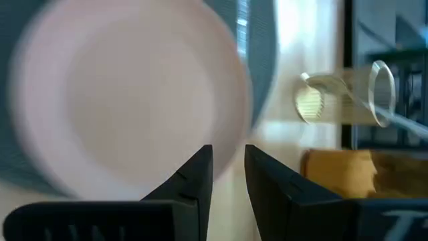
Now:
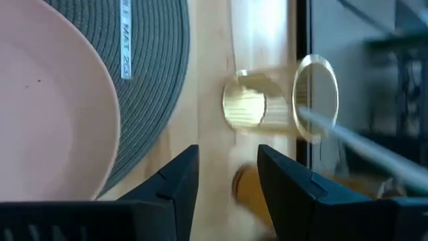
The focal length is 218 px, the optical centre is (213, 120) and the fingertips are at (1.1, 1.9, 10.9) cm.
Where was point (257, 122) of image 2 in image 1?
[318, 114]
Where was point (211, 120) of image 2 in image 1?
[287, 113]
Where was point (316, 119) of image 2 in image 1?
[377, 110]
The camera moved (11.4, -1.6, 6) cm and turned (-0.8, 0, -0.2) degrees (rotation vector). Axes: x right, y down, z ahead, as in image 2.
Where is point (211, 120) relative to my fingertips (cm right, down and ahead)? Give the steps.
Match in image 1: (287, 113)
Lens distortion: small
With the camera's turn undone = (287, 113) rotated by (0.8, 0, 0.2) degrees = (287, 110)
Parallax in x = 287 - 211 = 76 px
Pixels from centre = 287 - 213 = 74 px
Depth = (focal length * move right - pixels from centre * move ahead) / parallax = (218 * 11.4 - 74 * 6) / 76 = (2485.2 - 444) / 76 = 2041.2 / 76 = 26.9 cm
Right of the camera = (x - centre x) * depth / focal length = (211 - 213) * 26.9 / 218 = -0.2 cm
Down from the camera = (y - centre y) * depth / focal length = (120 - 120) * 26.9 / 218 = 0.0 cm
From the fingertips = (right, down, depth) - fingertips = (-0.2, 0.0, 26.9) - (1.1, 1.9, 10.9) = (-1.3, -1.9, 16.0) cm
Is that point where the fingertips would close? no
